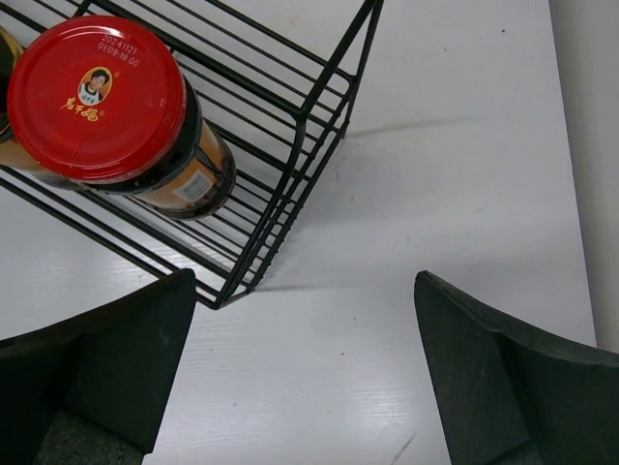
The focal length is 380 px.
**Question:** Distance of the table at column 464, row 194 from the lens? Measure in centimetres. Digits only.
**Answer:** 42.3

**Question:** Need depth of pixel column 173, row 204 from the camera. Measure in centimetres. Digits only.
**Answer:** 22.0

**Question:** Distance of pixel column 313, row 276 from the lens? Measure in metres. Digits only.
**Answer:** 0.413

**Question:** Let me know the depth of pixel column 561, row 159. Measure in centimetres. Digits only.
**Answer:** 42.7

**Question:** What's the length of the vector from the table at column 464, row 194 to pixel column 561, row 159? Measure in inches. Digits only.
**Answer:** 4.7

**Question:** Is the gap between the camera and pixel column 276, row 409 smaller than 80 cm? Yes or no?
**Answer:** Yes.

